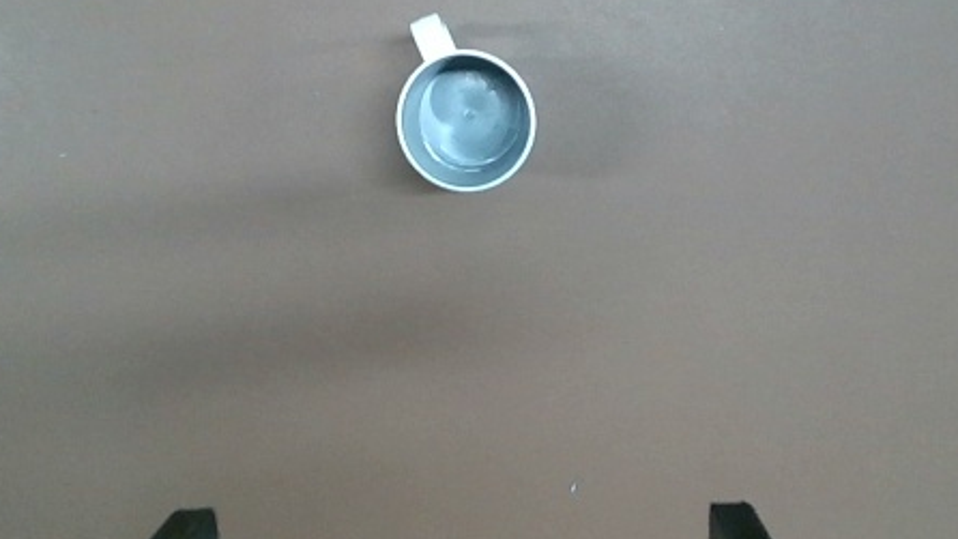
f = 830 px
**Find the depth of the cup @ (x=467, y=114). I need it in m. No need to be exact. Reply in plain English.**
The cup @ (x=467, y=114) has a depth from the camera of 0.57 m.

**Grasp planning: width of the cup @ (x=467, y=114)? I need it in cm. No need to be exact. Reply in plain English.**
The breadth of the cup @ (x=467, y=114) is about 9 cm.

